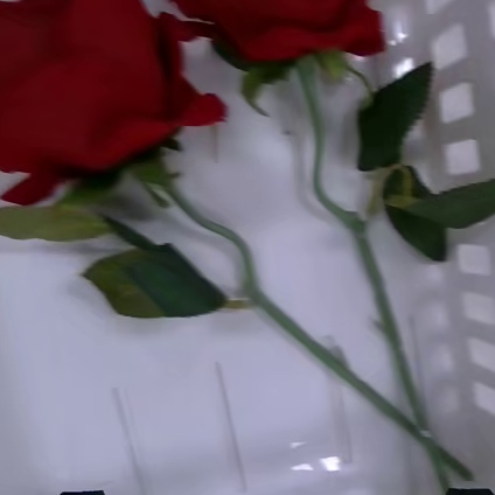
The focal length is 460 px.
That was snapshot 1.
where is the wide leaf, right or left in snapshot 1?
Right
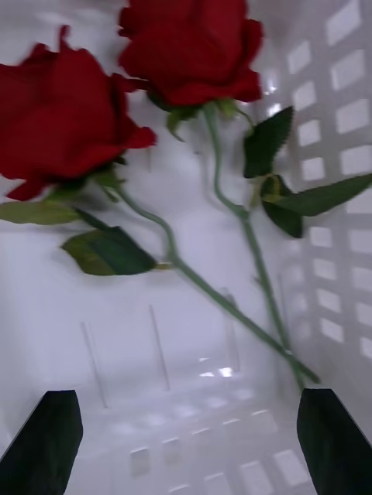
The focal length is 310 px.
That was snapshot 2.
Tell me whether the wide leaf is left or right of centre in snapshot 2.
Right
